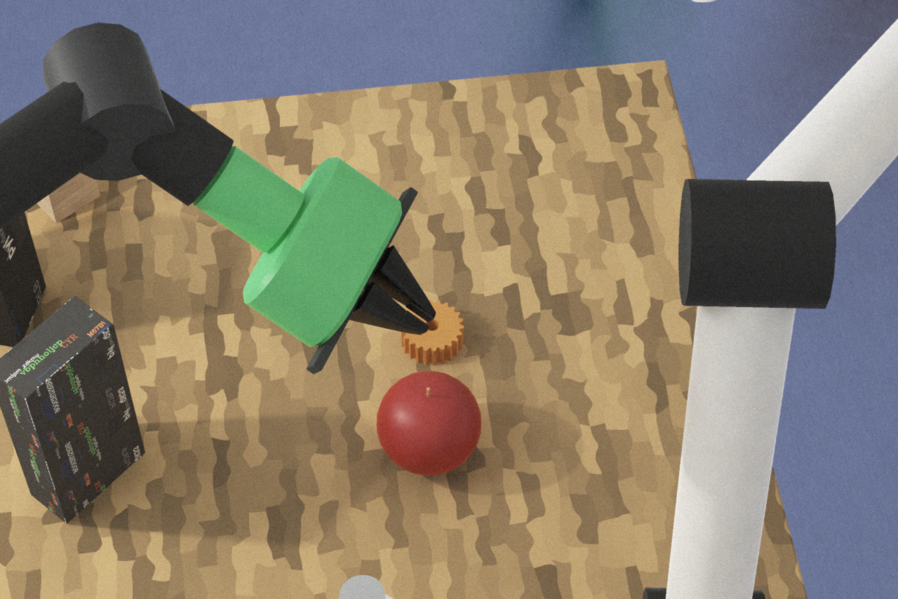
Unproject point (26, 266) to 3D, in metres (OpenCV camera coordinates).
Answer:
(-0.345, -0.027, 1.568)

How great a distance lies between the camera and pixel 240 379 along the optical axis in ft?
5.138

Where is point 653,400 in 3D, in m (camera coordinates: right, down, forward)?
(0.165, 0.082, 1.552)

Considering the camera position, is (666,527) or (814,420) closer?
(666,527)

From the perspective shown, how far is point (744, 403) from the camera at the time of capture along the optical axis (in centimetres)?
111.6

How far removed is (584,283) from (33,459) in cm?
48.4

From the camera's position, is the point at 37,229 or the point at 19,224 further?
the point at 37,229

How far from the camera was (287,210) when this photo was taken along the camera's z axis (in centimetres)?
109.8

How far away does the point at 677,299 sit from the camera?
63.49 inches

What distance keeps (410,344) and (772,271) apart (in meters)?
0.559

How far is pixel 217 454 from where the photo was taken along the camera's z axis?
152.3 centimetres

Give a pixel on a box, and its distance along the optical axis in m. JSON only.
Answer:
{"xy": [69, 409], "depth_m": 1.399}

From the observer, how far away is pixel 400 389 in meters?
1.476

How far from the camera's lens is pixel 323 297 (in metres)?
1.091

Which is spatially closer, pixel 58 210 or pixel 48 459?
pixel 48 459

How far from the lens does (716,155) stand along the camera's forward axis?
2742 mm

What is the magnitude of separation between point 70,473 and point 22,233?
21.6cm

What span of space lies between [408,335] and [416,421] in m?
0.126
